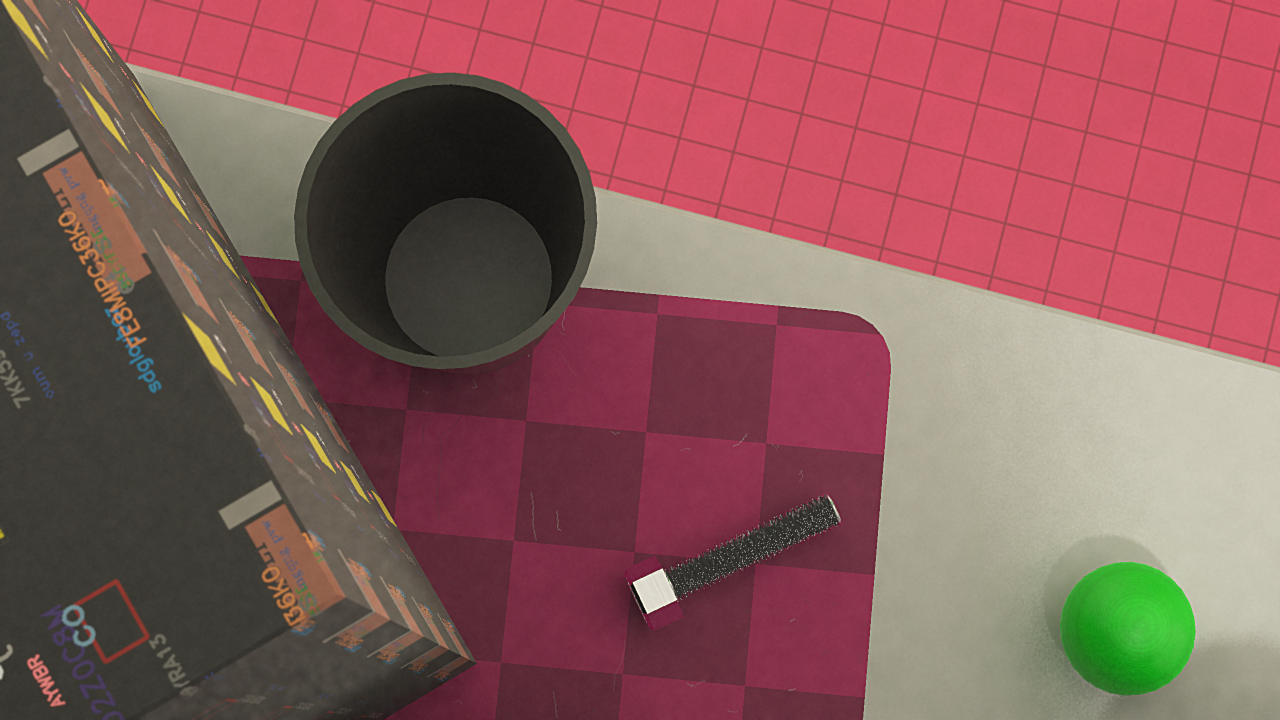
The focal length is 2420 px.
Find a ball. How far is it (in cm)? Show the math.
Pixel: (1127, 628)
Edge pixels: (1060, 629), (1194, 629)
Apparent size = 1194 − 1060 = 134 px
Real size ≈ 3.4 cm
Distance from the camera = focal length × real size / apparent size = 2420 × 3.4 / 134 = 61.4 cm
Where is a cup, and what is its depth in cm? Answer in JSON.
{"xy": [446, 222], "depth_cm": 66.2}
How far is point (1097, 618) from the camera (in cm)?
61.8
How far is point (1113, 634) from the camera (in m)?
0.615
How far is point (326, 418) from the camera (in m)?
0.616
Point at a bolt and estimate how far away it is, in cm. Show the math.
Pixel: (735, 555)
Edge pixels: (636, 601), (835, 508)
Apparent size = √((835 − 636)² + (601 − 508)²) = 220 px
Real size ≈ 5.8 cm
Distance from the camera = focal length × real size / apparent size = 2420 × 5.8 / 220 = 63.8 cm
